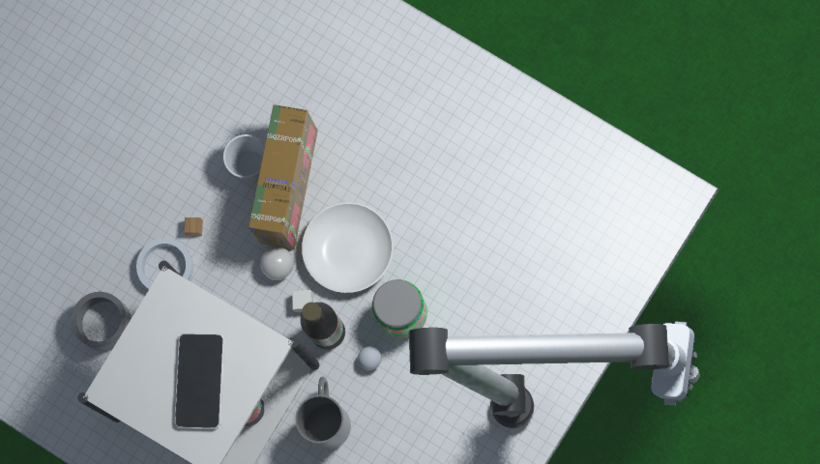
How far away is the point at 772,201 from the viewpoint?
511.9 cm

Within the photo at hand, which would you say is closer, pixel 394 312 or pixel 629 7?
pixel 394 312

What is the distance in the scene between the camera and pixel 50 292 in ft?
14.27

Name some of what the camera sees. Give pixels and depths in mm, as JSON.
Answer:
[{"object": "bowl", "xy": [347, 246], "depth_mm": 4314}, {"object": "bottle", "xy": [322, 325], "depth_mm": 4123}]

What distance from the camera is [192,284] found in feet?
13.28

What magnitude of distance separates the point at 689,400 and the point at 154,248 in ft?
4.17

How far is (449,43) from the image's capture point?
4.37 metres

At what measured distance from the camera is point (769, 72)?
16.959ft

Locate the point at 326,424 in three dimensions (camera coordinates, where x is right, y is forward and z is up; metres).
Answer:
(-0.141, 4.261, -0.325)

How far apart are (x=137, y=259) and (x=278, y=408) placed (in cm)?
35.3

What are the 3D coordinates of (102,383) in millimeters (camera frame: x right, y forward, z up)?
(-489, 4029, -241)

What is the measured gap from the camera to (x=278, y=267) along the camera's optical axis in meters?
4.27

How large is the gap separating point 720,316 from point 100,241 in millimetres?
1378

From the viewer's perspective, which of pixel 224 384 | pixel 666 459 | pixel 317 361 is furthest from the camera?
pixel 666 459

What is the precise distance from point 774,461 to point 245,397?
142.9 centimetres

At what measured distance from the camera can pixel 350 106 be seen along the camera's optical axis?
4364mm

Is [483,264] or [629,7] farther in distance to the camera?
[629,7]

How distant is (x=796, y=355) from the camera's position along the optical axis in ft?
16.59
